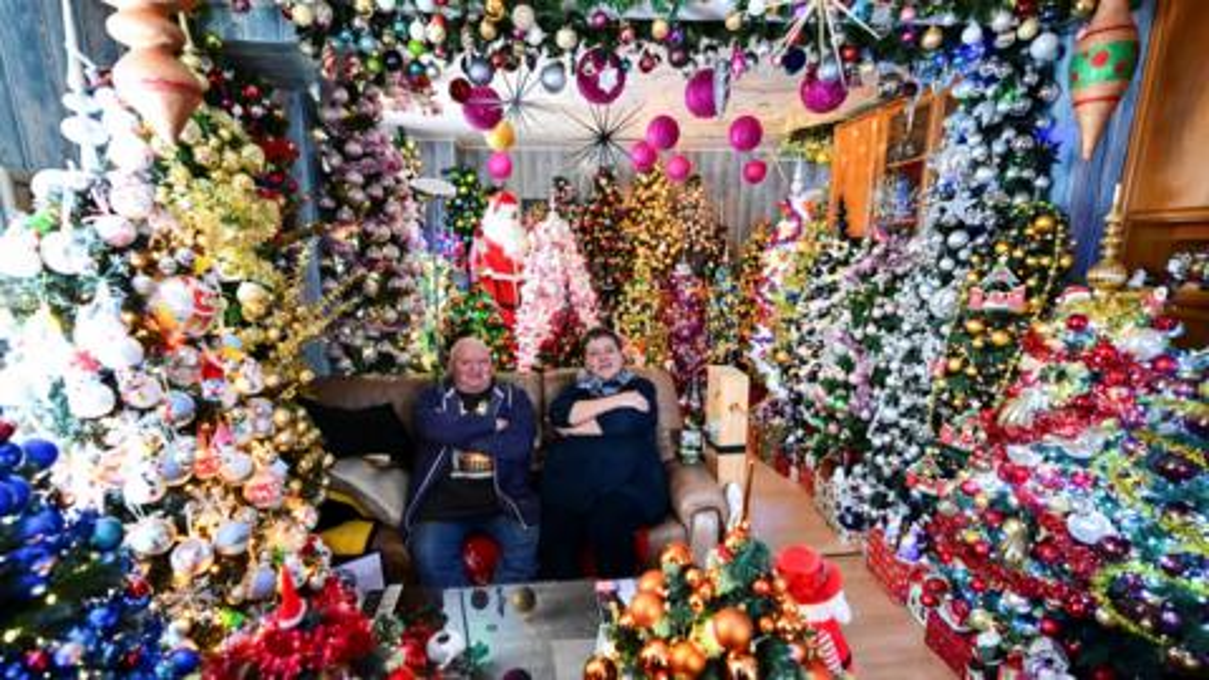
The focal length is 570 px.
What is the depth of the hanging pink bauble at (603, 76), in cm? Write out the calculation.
Edge pixels: (599, 48), (599, 105)
Physical size ≈ 23.9 cm
Size in the image = 105 - 48 = 57 px
Distance = focal length · physical size / size in the image = 570 · 23.9 / 57 = 239.0 cm
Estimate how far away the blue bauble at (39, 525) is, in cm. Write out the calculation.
Edge pixels: (20, 529), (63, 521)
Physical size ≈ 5.4 cm
Size in the image = √((63 - 20)² + (529 - 521)²) = 44 px
Distance = focal length · physical size / size in the image = 570 · 5.4 / 44 = 70.0 cm
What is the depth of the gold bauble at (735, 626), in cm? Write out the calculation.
Edge pixels: (732, 607), (732, 650)
Physical size ≈ 7.2 cm
Size in the image = 650 - 607 = 43 px
Distance = focal length · physical size / size in the image = 570 · 7.2 / 43 = 95.4 cm
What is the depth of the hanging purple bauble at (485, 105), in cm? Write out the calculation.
Edge pixels: (483, 85), (483, 131)
Physical size ≈ 21.3 cm
Size in the image = 131 - 85 = 46 px
Distance = focal length · physical size / size in the image = 570 · 21.3 / 46 = 263.9 cm
